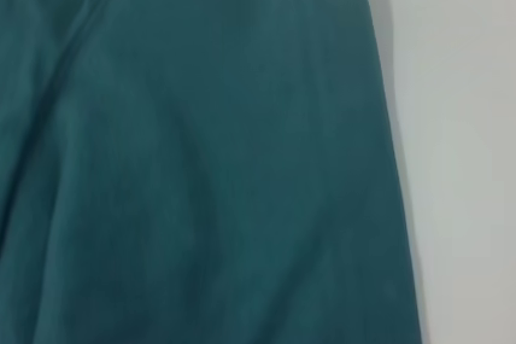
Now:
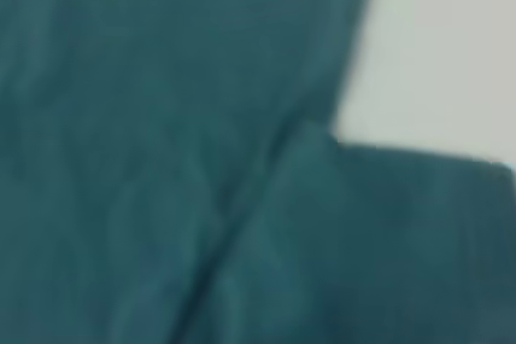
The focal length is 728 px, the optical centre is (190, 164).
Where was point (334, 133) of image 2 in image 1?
out of view
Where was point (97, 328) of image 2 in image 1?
out of view
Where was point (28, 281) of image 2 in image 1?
out of view
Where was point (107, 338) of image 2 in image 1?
out of view
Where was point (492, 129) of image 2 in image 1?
out of view
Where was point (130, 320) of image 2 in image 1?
out of view
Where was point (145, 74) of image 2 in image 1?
out of view
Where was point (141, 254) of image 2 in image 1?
out of view
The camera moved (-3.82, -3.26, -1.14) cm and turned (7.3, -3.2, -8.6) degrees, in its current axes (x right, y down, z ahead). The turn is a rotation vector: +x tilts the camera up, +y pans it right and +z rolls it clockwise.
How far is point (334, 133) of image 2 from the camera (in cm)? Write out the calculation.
In image 1: out of view, so can't triangulate
Estimated depth ≈ 29.3 cm
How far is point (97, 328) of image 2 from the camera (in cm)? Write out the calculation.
In image 1: out of view, so can't triangulate
Estimated depth ≈ 25.9 cm
